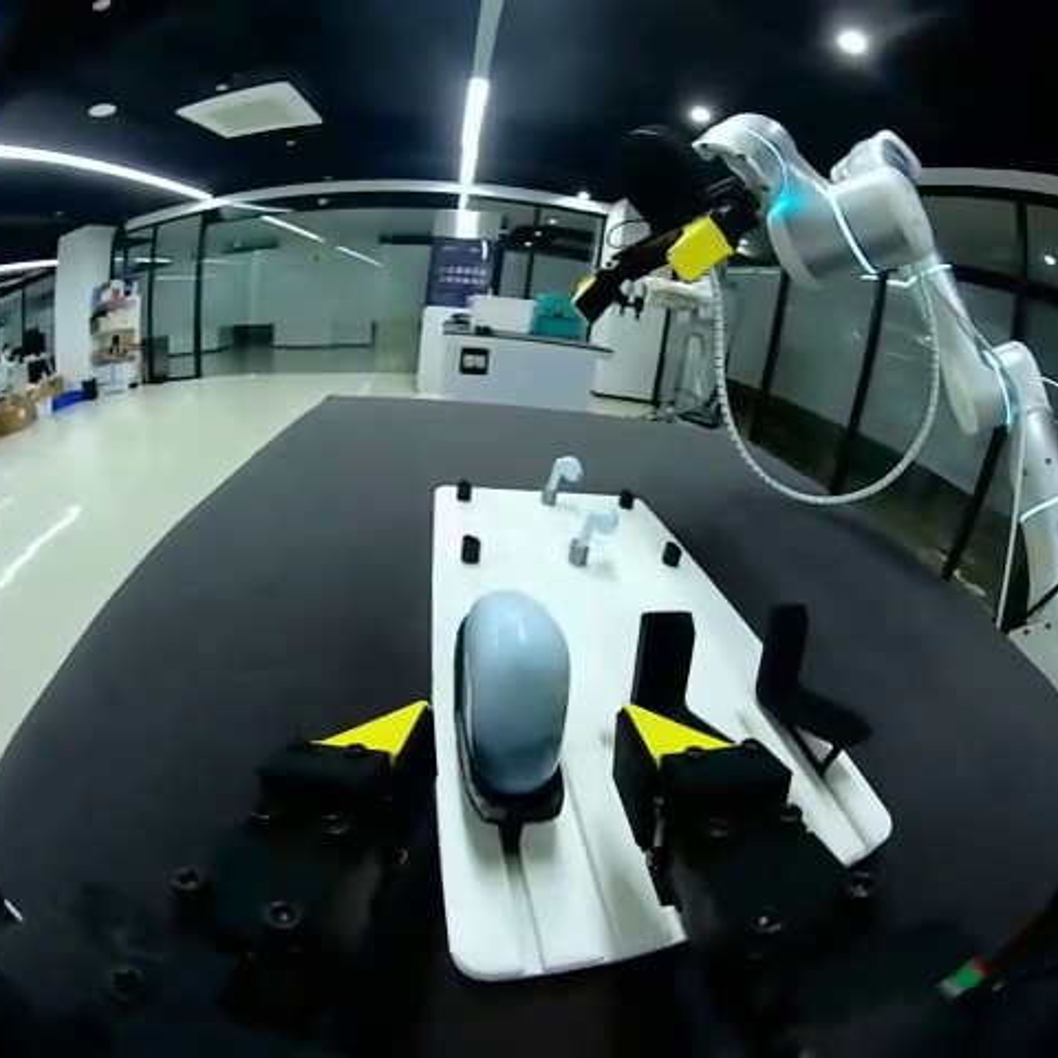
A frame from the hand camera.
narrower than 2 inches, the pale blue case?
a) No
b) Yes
b
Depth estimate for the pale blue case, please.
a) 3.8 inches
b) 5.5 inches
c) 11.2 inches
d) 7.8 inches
a
